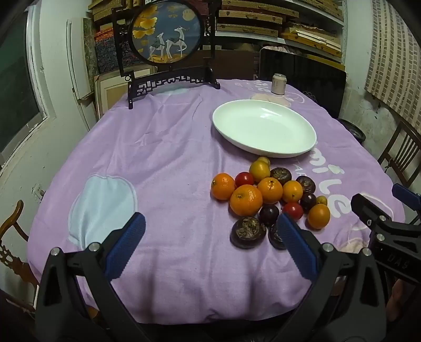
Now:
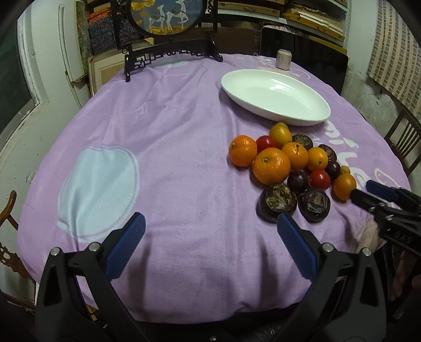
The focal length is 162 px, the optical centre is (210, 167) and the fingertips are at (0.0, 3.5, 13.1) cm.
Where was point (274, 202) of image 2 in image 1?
[242, 232]
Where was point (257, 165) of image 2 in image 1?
[232, 200]
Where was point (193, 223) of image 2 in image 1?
[176, 244]
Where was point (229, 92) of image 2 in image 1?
[218, 128]
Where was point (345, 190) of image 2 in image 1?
[318, 220]
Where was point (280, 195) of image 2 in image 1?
[248, 227]
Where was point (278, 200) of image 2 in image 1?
[246, 230]
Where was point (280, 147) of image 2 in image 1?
[257, 182]
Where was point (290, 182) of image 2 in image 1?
[261, 215]
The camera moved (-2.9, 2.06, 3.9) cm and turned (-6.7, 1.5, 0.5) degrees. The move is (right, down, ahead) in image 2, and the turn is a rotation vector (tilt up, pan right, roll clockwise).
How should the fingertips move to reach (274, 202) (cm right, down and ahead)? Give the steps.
In image 1: (242, 232)
Lens distortion: small
Corrected for the turn = (242, 232) rotated by (6.7, -1.5, -0.5) degrees = (237, 210)
Disparity in x = 237 - 274 = -37 px
Pixels from centre = 237 - 210 = 27 px
Depth = (focal length · move right - pixels from centre · move ahead) / disparity = (162 · (-2.9) - 27 · 3.9) / (-37) = (-469.8 - 105.3) / (-37) = -575.1 / (-37) = 15.5 cm
Right of the camera ≈ 6.6 cm
Down from the camera ≈ 3.6 cm
Offset = (right, down, depth) - fingertips = (6.6, 3.6, 15.5) - (0.0, 3.5, 13.1) = (6.6, 0.1, 2.4) cm
Between the fingers? no
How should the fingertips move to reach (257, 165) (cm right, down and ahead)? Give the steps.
In image 1: (232, 200)
Lens distortion: small
Corrected for the turn = (232, 200) rotated by (6.7, -1.5, -0.5) degrees = (228, 180)
Disparity in x = 228 - 257 = -29 px
Pixels from centre = 228 - 210 = 18 px
Depth = (focal length · move right - pixels from centre · move ahead) / disparity = (162 · (-2.9) - 18 · 3.9) / (-29) = (-469.8 - 70.2) / (-29) = -540 / (-29) = 18.6 cm
Right of the camera ≈ 5.6 cm
Down from the camera ≈ -0.2 cm
Offset = (right, down, depth) - fingertips = (5.6, -0.2, 18.6) - (0.0, 3.5, 13.1) = (5.6, -3.7, 5.5) cm
Between the fingers? no
